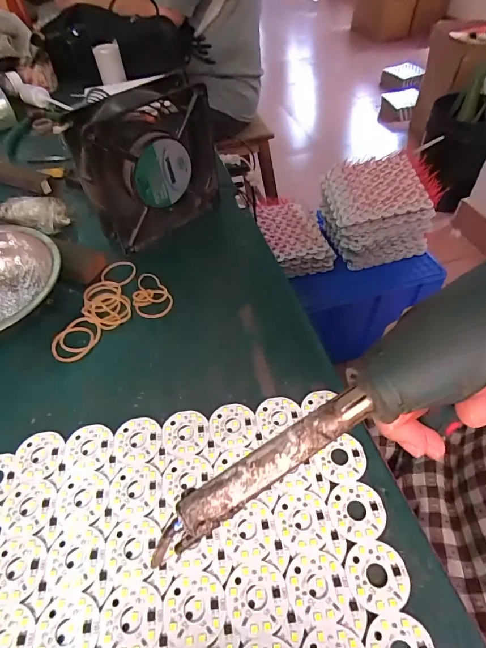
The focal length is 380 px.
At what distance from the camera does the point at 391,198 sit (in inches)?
37.55

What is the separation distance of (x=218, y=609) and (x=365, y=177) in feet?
3.400

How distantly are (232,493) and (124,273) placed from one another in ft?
0.850

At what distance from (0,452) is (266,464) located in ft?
0.646

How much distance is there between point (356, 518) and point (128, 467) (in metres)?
0.136

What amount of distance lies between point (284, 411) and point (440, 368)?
0.124 metres

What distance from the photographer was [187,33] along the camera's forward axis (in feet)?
2.668

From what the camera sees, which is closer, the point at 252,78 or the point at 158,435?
the point at 158,435

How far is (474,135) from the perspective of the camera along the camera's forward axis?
145.4 cm

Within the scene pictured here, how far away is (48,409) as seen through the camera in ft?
0.871

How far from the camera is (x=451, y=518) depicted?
28.7 centimetres

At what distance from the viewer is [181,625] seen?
0.185 m

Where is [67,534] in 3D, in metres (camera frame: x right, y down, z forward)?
(-0.097, 0.117, 0.212)

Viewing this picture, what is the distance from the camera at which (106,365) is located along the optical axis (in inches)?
11.41

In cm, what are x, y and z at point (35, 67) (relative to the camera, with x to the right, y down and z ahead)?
(-34.4, -42.6, 63.8)

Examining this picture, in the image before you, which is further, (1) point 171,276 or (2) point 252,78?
(2) point 252,78

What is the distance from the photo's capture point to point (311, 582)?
0.637 ft

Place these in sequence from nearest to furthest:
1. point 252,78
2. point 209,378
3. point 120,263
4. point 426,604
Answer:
point 426,604, point 209,378, point 120,263, point 252,78

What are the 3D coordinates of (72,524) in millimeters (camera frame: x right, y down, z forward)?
(-96, 113, 216)

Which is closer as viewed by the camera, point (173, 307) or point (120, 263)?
point (173, 307)

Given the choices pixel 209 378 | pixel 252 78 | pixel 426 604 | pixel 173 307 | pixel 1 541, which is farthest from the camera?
pixel 252 78

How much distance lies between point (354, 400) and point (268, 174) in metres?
1.255

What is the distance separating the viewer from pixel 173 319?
1.039 feet
